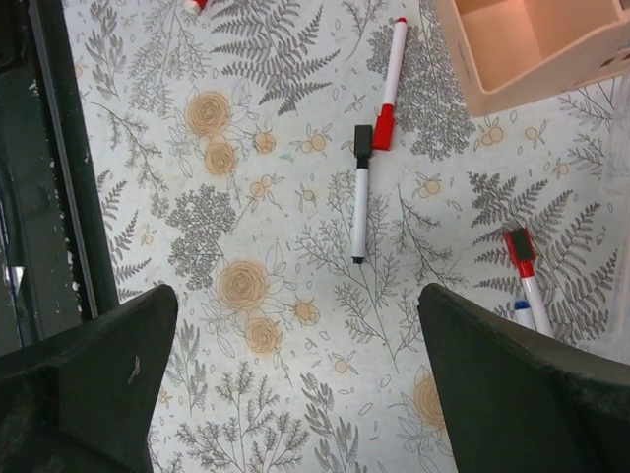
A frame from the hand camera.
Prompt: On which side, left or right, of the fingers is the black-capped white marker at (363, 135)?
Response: Right

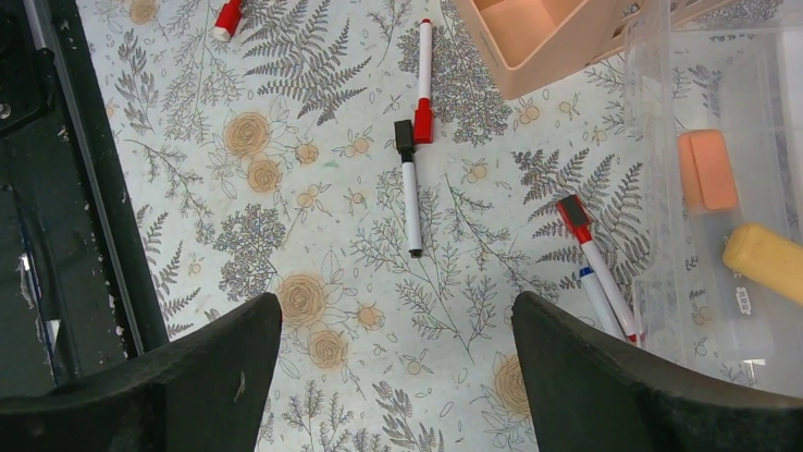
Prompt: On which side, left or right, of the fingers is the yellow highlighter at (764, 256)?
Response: Right

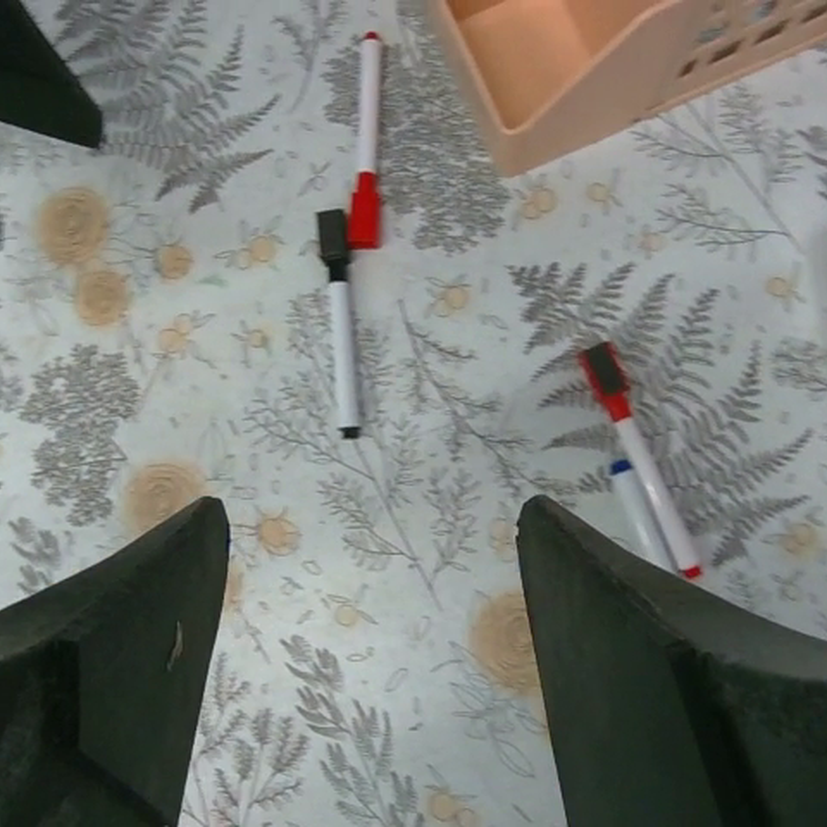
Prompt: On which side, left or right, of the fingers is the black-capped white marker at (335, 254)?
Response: Left

